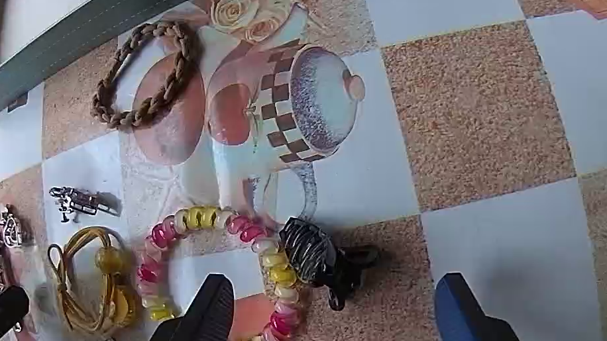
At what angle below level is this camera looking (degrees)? 72 deg.
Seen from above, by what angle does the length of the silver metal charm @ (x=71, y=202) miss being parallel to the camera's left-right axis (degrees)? 2 deg.
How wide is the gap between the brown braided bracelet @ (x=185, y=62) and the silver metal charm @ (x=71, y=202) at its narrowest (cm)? 3.3 centimeters.
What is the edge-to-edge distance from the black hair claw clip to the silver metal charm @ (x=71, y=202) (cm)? 8.7 centimeters.
